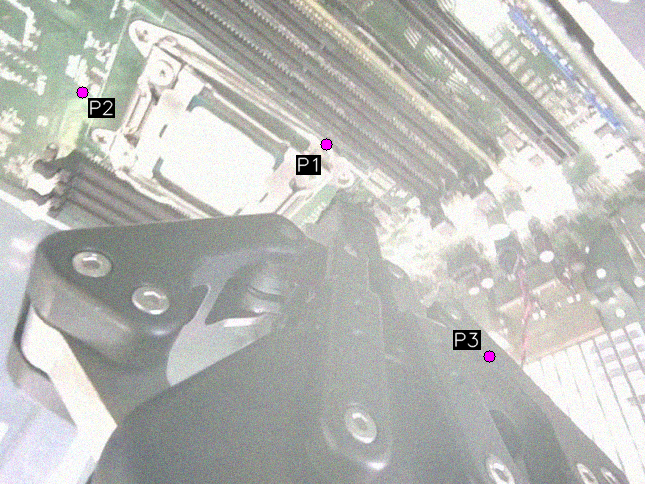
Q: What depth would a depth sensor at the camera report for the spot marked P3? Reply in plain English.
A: The depth of the spot marked P3 is 10.3 cm.
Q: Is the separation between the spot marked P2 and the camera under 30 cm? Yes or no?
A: Yes.
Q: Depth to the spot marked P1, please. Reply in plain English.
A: The camera is separated from the spot marked P1 by 16.8 cm.
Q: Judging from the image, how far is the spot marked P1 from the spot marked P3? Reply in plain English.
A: The estimated distance from the spot marked P3 to the spot marked P1 is 10.3 cm.
